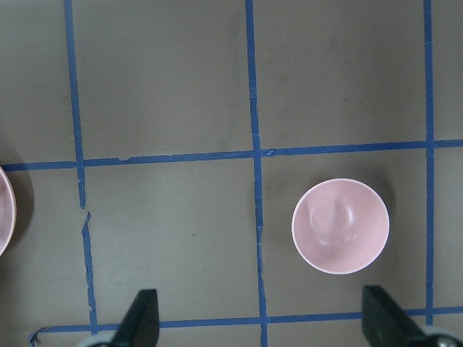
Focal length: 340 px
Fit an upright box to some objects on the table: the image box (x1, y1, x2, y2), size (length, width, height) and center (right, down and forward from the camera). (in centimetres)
pink bowl: [292, 179, 389, 274]; [11.7, 10.7, 5.1]; [13.8, 6.8, 43.8] cm

